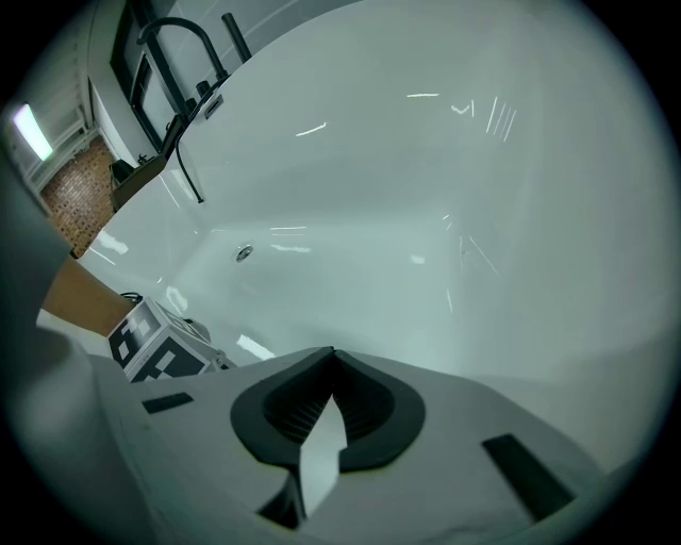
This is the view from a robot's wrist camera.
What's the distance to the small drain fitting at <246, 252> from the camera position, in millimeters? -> 477
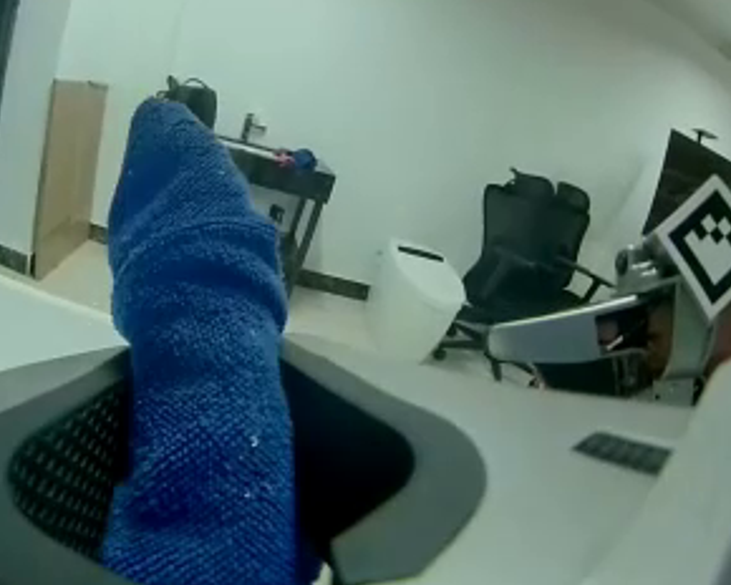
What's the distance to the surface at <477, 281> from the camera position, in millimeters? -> 2510
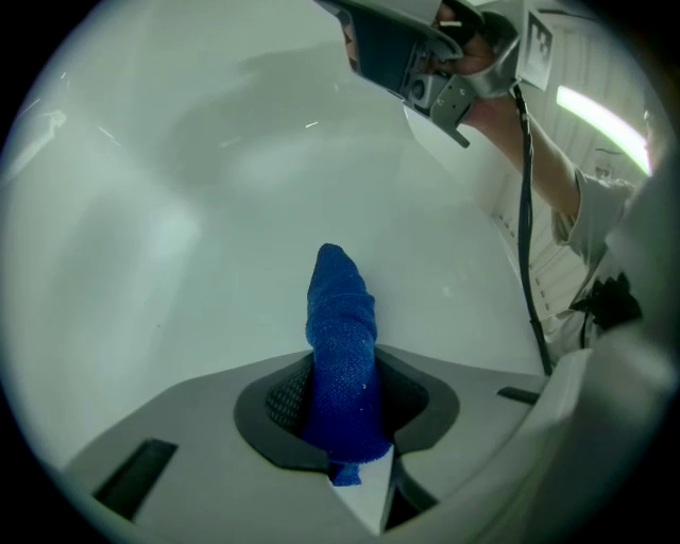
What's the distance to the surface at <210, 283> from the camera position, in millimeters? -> 201
